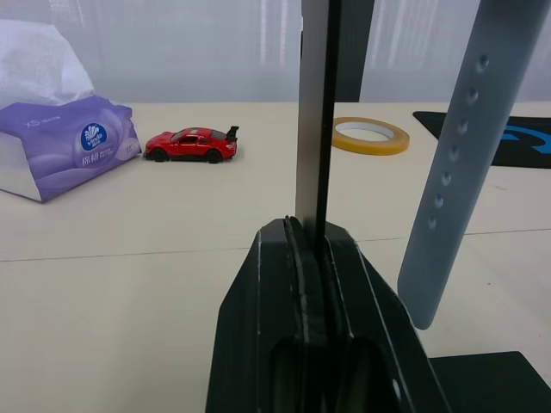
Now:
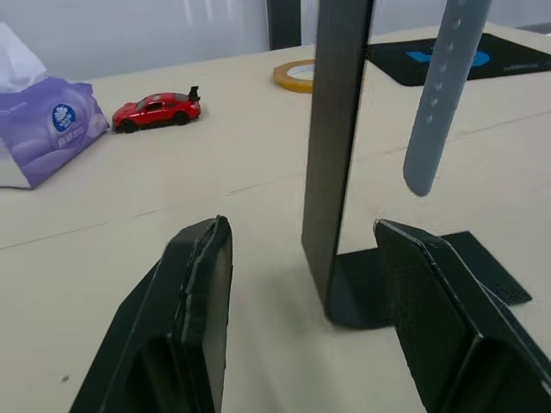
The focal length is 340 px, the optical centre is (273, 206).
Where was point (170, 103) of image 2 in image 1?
[206, 139]
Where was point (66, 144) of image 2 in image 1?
[90, 163]
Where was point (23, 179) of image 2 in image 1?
[36, 191]
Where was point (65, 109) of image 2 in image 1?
[96, 129]
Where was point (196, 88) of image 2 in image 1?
[236, 128]
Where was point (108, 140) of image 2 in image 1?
[135, 165]
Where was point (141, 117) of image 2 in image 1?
[174, 148]
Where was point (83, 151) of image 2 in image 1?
[107, 173]
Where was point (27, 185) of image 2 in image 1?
[39, 198]
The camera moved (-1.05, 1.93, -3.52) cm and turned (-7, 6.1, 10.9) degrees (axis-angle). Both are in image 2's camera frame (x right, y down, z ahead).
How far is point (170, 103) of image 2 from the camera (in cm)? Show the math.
Match in image 1: (206, 139)
Lens distortion: small
With the camera's turn undone = (206, 139) rotated by (7, -6.1, -10.9) degrees = (149, 111)
Disparity in x = 149 - 170 = -21 px
Pixels from centre = 149 - 273 = -124 px
Depth = (focal length × move right - pixels from centre × move ahead) / disparity = (340 × (-1.05) - (-124) × (-3.52)) / (-21) = (-357 - 436.48) / (-21) = -793.48 / (-21) = 37.8 cm
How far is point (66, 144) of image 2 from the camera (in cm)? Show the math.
Match in image 1: (90, 163)
Lens distortion: small
With the camera's turn undone = (90, 163) rotated by (7, -6.1, -10.9) degrees = (27, 158)
Disparity in x = 27 - 66 = -39 px
Pixels from centre = 27 - 273 = -246 px
Depth = (focal length × move right - pixels from centre × move ahead) / disparity = (340 × (-1.05) - (-246) × (-3.52)) / (-39) = (-357 - 865.92) / (-39) = -1222.92 / (-39) = 31.4 cm
